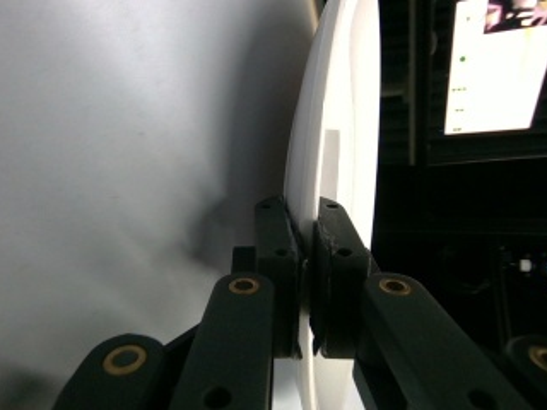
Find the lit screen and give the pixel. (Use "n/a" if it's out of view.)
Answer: (x=499, y=58)
